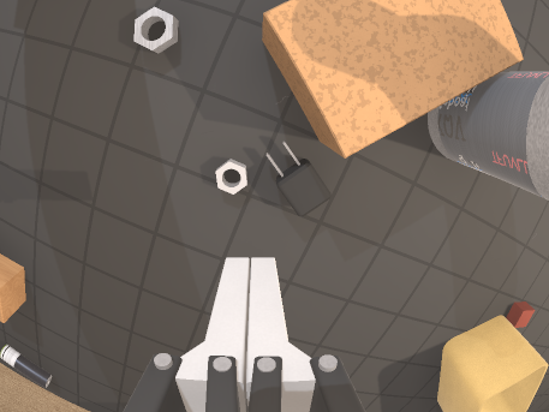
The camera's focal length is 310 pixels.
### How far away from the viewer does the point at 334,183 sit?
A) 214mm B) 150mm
A)

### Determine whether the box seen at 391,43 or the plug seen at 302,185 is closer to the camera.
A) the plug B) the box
B)

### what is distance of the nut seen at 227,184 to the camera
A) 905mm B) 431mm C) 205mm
C)

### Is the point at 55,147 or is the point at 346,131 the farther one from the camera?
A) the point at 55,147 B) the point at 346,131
A)

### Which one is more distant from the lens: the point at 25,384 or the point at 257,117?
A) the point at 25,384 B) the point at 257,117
A)

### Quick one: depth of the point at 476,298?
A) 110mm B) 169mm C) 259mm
C)

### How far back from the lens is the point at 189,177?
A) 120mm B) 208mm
B)

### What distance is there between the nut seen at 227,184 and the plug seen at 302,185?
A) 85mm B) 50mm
B)

